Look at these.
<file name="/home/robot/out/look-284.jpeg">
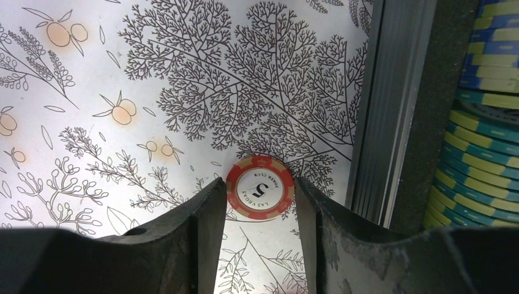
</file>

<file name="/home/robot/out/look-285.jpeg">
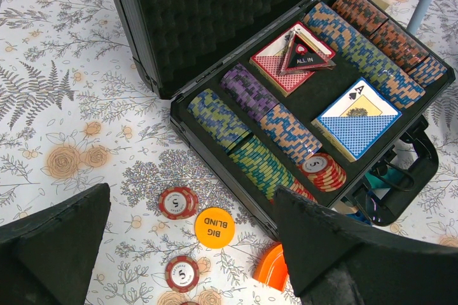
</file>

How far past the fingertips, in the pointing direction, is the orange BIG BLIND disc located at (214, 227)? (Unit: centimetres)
around 6.4 cm
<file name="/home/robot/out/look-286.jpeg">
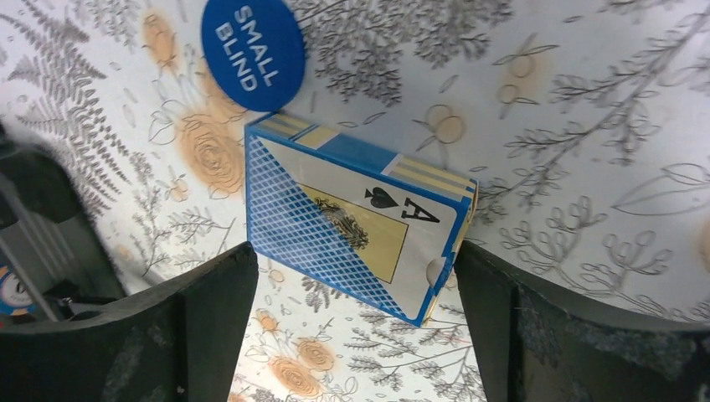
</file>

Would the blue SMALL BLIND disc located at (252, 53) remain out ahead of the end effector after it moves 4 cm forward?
yes
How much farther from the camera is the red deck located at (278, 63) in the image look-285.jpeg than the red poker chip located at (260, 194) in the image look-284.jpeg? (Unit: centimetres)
18.1 cm
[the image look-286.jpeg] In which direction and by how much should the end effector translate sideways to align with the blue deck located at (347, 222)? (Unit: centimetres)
left: 0.3 cm
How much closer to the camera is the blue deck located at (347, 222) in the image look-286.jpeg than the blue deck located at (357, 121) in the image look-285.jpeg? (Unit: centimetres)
18.2 cm
